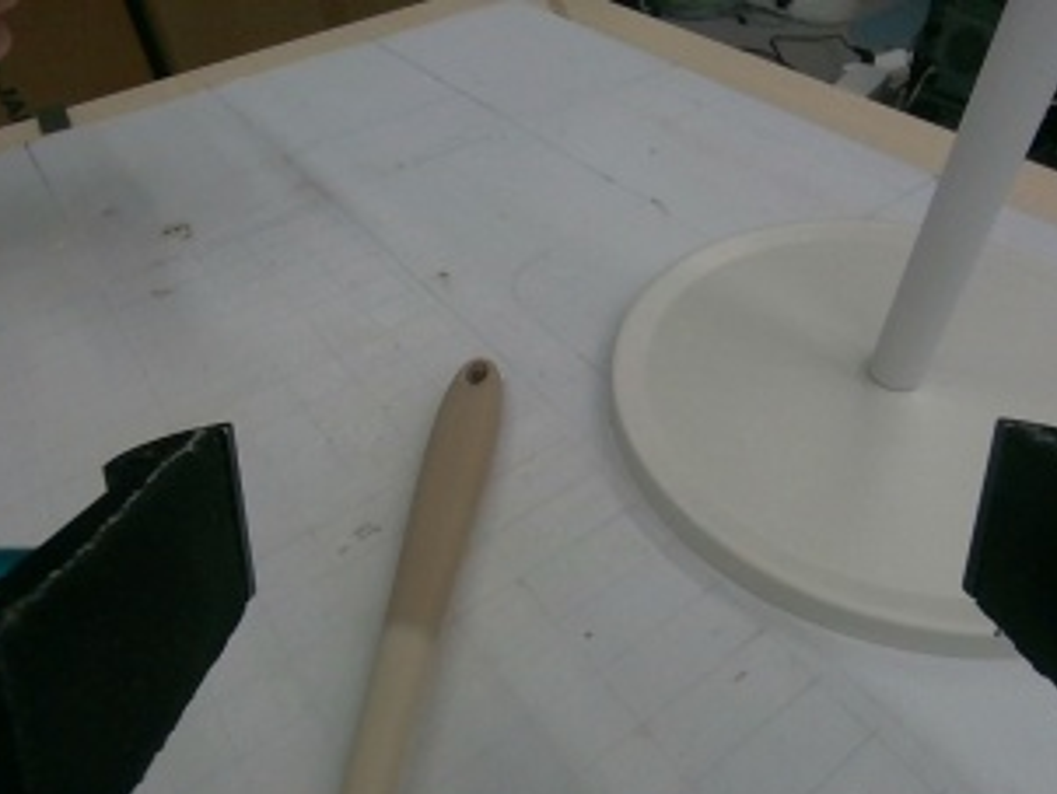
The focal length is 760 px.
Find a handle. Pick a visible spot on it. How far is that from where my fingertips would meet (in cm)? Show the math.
Where the fingertips would meet: pixel (584, 463), depth ≈ 11.2 cm
Handle: pixel (467, 428), depth ≈ 26.5 cm
Forward = object depth - fingertip depth = 26.5 - 11.2 = 15.3 cm
Right of the fingertips ≈ -2.8 cm
Down from the fingertips ≈ -0.3 cm
Total distance = sqrt(forward^2 + right^2 + down^2) = sqrt(15.3^2 + (-2.8)^2 + (-0.3)^2) = 15.6 cm
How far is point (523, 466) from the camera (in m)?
0.27
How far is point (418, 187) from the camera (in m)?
0.42
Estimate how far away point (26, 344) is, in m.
0.34
